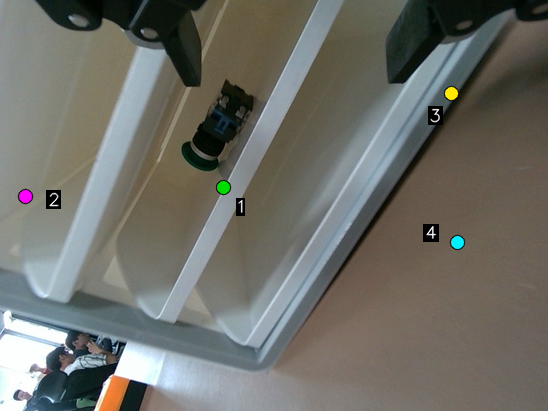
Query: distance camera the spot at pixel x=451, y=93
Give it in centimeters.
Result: about 17.5 cm
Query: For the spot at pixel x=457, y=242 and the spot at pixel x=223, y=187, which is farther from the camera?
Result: the spot at pixel x=223, y=187
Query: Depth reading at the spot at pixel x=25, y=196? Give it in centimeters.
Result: about 24.5 cm
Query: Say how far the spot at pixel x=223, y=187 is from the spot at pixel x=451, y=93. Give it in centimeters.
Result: about 13.5 cm
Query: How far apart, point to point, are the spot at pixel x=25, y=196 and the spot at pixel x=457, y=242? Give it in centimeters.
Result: about 28.4 cm
